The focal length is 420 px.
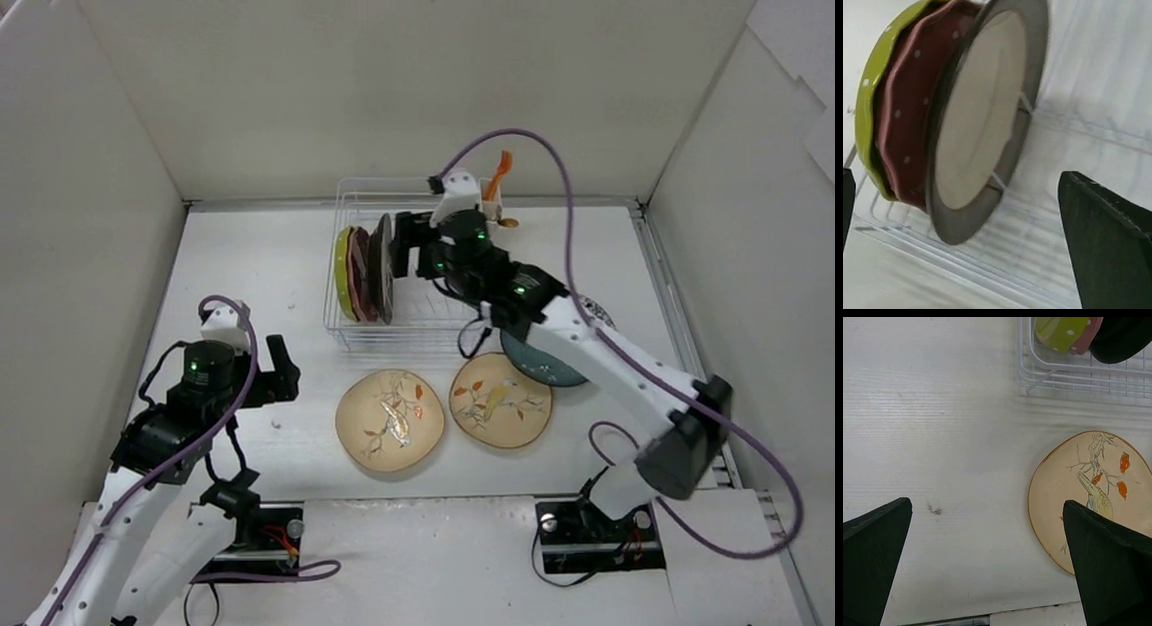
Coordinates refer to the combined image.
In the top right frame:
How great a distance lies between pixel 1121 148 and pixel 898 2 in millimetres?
349

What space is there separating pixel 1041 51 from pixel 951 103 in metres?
0.171

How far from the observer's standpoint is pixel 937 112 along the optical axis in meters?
0.257

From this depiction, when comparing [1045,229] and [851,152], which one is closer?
[1045,229]

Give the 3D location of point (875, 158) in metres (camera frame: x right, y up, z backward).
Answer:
(-0.092, -0.003, -0.311)

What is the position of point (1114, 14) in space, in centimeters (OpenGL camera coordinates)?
(13.9, 16.8, -50.2)

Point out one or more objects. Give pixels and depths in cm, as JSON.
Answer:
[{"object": "dish rack", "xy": [1149, 133], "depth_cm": 45.4}]

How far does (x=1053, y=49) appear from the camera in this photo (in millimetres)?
498

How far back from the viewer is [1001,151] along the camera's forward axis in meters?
0.420

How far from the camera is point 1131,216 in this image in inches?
4.05

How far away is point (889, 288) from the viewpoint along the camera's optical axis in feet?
1.451

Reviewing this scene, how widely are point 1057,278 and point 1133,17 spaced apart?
30.8 centimetres

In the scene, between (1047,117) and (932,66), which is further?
(1047,117)

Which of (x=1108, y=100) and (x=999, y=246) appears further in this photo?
(x=1108, y=100)

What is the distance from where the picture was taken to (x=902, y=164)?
12.71 inches

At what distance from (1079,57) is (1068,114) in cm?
7.3

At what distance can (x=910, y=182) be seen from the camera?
33.6 centimetres

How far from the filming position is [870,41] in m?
0.542
